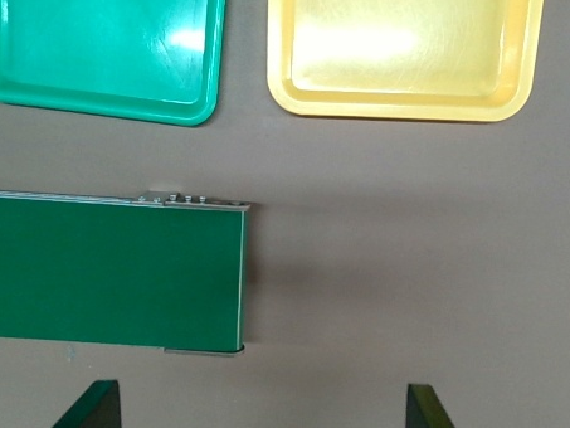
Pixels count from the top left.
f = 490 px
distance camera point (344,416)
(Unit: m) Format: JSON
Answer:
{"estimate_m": 0.591}
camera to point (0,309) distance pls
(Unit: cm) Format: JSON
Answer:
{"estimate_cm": 50.5}
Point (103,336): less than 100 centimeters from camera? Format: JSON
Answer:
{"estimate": true}
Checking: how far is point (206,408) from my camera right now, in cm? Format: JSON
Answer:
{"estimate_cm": 59.8}
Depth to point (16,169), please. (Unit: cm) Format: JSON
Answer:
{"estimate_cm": 54.5}
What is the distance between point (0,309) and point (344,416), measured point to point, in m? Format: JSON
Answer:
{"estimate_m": 0.404}
